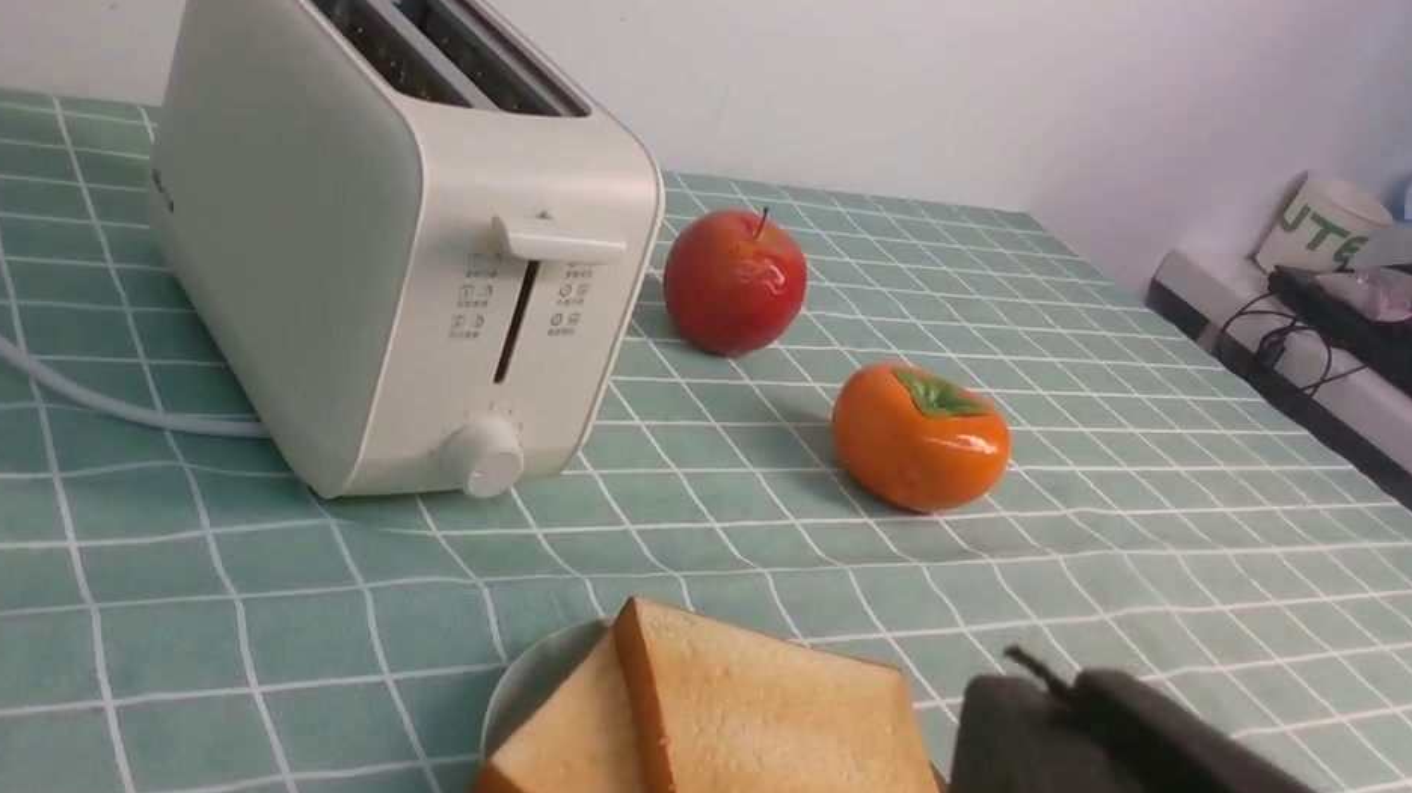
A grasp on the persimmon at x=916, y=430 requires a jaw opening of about 3.3 inches.
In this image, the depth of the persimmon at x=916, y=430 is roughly 25.3 inches.
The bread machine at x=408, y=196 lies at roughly 17.9 inches from the camera.
